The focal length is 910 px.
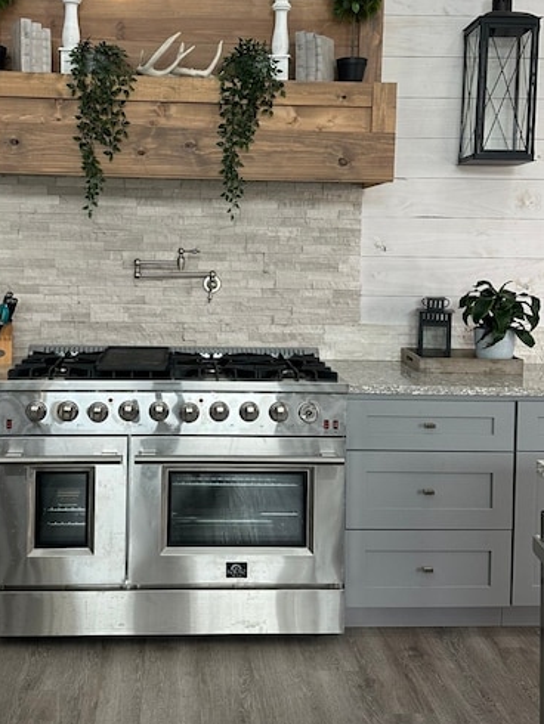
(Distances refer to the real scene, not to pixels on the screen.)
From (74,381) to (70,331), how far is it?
29.1 inches

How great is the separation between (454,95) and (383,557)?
2.01 meters

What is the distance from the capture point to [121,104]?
3.40 m

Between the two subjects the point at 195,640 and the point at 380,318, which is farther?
the point at 380,318

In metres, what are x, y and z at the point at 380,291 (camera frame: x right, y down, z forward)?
(0.48, -0.32, 4.05)

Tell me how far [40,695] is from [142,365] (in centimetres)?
117

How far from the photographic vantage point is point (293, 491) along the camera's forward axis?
3.39 meters

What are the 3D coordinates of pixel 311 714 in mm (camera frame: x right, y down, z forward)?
(119, 1104, 2969)

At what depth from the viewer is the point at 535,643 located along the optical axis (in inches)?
140

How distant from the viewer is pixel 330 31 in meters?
3.76

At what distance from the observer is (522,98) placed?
3.91 meters

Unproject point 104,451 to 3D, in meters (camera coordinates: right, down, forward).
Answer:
(-0.60, 0.32, 3.26)

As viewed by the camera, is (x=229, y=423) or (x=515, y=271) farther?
(x=515, y=271)

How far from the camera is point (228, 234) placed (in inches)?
155

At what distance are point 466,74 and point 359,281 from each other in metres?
1.02

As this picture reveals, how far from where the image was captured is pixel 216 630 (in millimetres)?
3359

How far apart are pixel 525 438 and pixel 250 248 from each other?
1.37m

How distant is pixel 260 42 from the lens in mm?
3733

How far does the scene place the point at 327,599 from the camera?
11.2 feet

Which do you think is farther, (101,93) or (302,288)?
(302,288)

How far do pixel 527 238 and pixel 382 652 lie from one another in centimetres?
189
